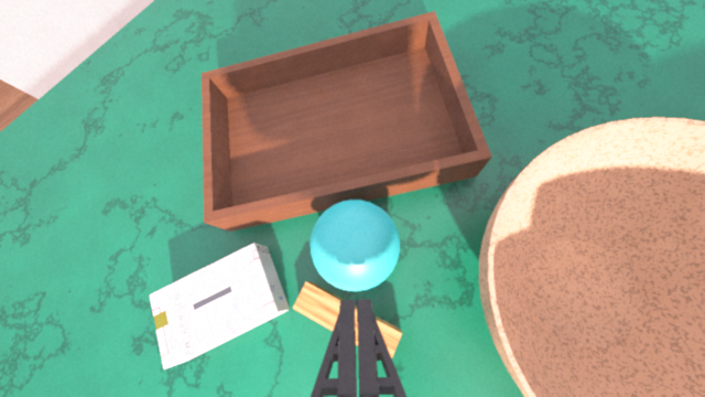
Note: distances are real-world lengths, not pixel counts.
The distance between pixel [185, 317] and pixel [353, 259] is 12.4cm.
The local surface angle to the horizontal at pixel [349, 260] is 26 deg.
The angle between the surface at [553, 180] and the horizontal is 60 deg.
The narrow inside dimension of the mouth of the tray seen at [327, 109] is 11.7cm.
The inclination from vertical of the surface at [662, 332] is 53 deg.
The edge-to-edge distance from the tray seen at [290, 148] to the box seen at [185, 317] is 1.9cm.
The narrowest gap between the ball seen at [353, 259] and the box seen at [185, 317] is 3.5cm.
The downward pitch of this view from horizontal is 71 deg.
